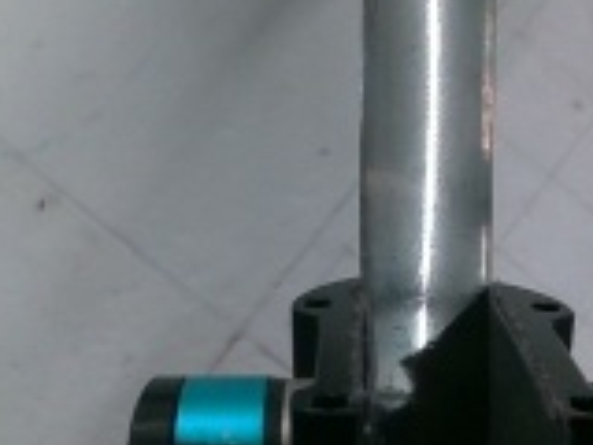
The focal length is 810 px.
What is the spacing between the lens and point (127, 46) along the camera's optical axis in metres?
0.172

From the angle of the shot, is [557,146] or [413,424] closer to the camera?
[413,424]

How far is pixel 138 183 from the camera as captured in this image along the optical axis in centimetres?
16.8

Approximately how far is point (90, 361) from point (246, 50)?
2.80 inches

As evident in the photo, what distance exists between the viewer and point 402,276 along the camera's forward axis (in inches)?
3.86

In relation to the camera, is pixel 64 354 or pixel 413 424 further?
pixel 64 354

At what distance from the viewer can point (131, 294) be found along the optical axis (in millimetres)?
164

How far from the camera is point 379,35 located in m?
0.105

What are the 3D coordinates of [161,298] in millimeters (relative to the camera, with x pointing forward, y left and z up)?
(164, 27, -16)

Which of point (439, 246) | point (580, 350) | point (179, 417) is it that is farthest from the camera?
point (580, 350)

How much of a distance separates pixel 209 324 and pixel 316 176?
3.7cm

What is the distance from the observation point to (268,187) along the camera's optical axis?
0.167m

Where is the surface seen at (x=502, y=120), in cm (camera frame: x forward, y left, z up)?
(17.0, -4.3, 2.1)

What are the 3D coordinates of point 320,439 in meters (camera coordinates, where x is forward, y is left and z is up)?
(0.068, -0.002, -0.019)

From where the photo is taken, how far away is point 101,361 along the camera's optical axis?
16.1 centimetres

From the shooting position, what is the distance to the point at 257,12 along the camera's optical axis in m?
0.174

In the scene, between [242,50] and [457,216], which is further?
[242,50]

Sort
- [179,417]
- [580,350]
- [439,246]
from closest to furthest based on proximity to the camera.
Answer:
1. [179,417]
2. [439,246]
3. [580,350]

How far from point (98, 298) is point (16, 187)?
2.8cm

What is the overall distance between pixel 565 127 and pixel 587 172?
0.034ft

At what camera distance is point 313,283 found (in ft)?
0.536

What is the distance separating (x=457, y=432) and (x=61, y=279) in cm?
10.2

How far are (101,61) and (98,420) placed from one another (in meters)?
0.073
